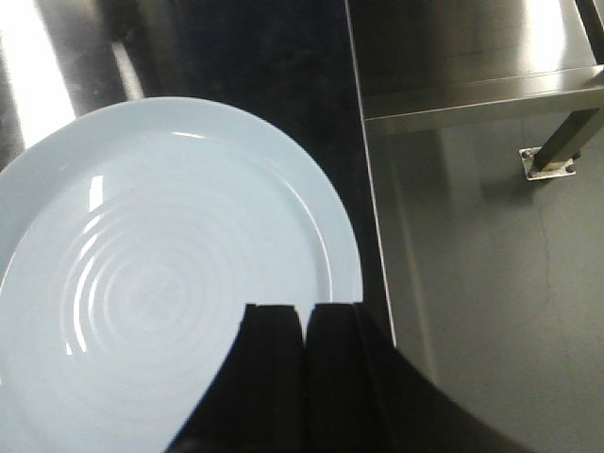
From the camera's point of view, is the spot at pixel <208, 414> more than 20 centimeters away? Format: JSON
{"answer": false}
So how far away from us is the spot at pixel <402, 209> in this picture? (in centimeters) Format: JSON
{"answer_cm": 104.6}
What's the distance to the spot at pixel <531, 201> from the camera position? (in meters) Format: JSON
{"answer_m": 1.002}
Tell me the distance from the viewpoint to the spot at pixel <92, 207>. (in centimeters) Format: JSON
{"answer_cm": 22.5}
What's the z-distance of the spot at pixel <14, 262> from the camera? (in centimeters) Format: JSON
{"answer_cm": 21.8}
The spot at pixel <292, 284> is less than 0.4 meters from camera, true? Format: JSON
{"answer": true}
